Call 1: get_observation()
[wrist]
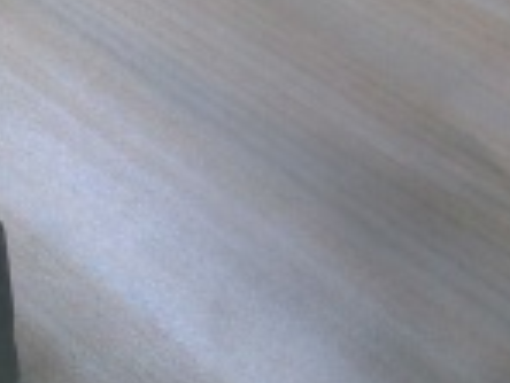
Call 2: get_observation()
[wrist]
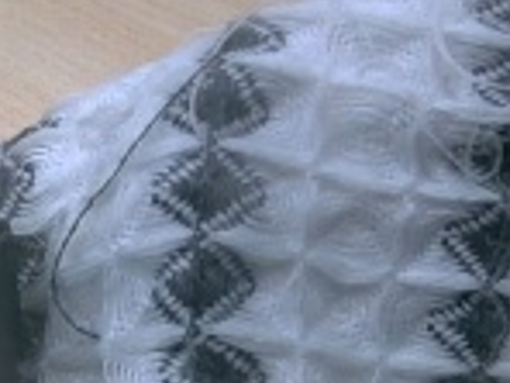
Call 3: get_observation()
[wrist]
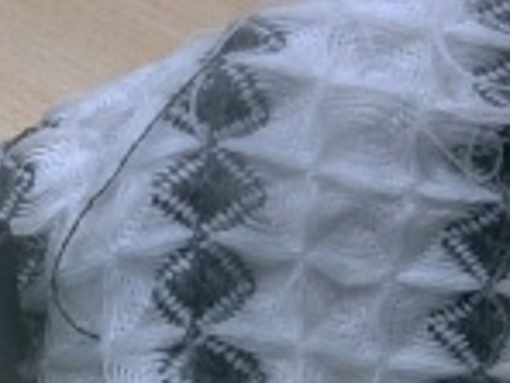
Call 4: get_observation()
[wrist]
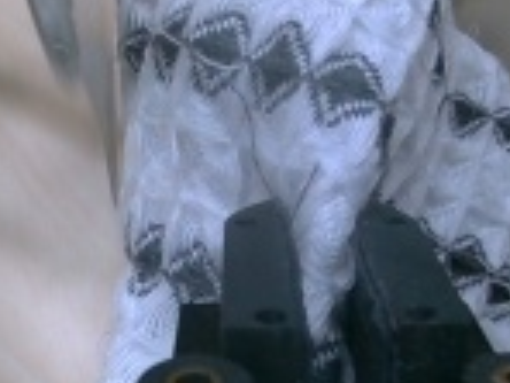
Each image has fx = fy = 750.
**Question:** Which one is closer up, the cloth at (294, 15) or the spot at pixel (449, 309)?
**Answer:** the spot at pixel (449, 309)

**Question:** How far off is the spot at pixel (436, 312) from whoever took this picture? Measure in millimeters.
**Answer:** 79 mm

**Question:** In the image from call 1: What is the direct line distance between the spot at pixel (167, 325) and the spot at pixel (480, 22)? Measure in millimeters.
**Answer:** 77 mm

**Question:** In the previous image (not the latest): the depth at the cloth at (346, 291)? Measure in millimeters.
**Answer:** 84 mm

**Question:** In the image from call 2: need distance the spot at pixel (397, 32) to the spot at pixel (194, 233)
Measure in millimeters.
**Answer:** 36 mm

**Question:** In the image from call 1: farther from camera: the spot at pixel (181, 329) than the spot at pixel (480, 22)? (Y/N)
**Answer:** N

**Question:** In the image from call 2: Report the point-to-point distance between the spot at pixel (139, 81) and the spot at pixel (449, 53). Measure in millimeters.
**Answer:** 38 mm

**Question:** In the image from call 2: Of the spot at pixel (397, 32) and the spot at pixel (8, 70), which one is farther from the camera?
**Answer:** the spot at pixel (8, 70)

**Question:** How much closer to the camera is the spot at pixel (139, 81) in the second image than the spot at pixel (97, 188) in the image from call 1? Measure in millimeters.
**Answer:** 28 mm

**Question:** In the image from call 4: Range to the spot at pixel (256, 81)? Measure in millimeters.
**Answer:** 112 mm

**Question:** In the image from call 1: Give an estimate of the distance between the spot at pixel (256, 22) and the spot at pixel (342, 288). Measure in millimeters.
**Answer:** 52 mm

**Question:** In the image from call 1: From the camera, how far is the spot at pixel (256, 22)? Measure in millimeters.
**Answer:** 134 mm

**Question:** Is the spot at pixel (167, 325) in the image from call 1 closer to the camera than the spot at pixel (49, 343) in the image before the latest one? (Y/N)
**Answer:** N

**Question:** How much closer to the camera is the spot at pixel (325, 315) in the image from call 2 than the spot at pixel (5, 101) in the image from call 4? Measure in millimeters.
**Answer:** 118 mm

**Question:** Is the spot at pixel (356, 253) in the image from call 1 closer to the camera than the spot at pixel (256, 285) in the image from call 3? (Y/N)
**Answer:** N

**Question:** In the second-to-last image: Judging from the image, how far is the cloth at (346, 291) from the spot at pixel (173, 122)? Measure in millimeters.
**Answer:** 29 mm

